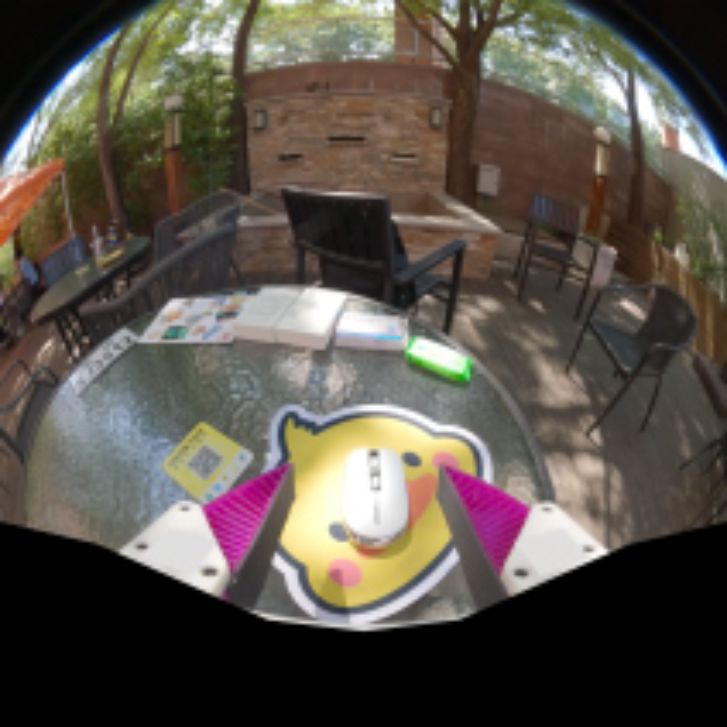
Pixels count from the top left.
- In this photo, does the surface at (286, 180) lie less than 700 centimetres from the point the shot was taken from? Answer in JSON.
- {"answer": true}
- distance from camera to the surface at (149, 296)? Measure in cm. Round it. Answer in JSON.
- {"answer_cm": 64}
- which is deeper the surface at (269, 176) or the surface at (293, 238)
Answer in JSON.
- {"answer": "surface at (269, 176)"}
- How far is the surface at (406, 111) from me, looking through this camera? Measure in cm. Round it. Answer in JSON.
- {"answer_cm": 270}
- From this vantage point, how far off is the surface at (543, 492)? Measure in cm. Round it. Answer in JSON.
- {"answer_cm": 26}
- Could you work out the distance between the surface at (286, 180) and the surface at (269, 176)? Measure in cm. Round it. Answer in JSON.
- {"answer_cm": 25}
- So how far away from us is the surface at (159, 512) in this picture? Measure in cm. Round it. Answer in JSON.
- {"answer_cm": 22}
